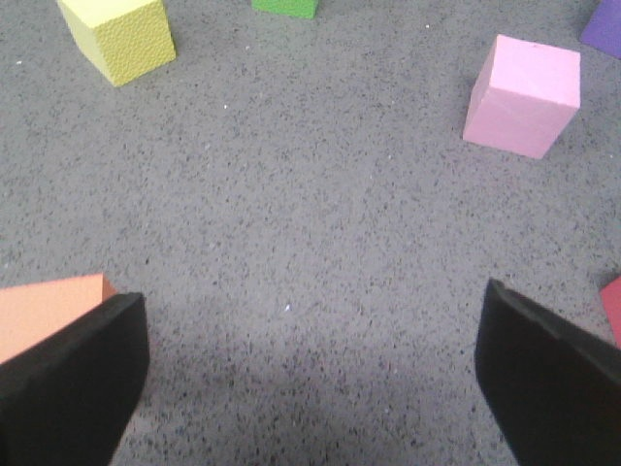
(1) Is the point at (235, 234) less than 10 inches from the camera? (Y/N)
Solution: N
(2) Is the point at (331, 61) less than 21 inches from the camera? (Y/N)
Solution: Y
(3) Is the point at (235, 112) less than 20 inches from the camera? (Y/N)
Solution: Y
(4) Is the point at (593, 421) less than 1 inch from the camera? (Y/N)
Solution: N
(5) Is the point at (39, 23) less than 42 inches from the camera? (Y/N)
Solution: Y
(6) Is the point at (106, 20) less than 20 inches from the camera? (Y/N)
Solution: Y
